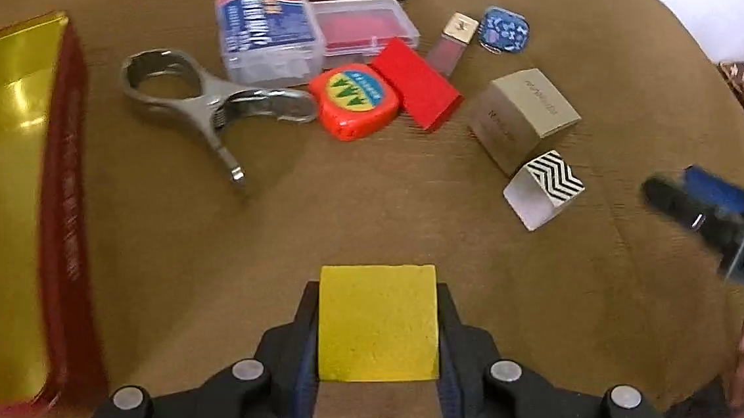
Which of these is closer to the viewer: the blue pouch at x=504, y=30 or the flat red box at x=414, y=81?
Of the flat red box at x=414, y=81 and the blue pouch at x=504, y=30, the one nearer the lens is the flat red box.

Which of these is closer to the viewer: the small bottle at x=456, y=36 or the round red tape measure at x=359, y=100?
Of the round red tape measure at x=359, y=100 and the small bottle at x=456, y=36, the one nearer the lens is the round red tape measure.

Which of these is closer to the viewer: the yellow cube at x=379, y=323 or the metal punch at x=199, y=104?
Of the metal punch at x=199, y=104 and the yellow cube at x=379, y=323, the one nearer the lens is the yellow cube.

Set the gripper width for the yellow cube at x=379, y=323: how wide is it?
The yellow cube at x=379, y=323 is roughly 3.0 centimeters across.

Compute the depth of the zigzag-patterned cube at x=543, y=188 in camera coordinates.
Along the camera's viewing axis, the zigzag-patterned cube at x=543, y=188 is 20.5 centimeters out.

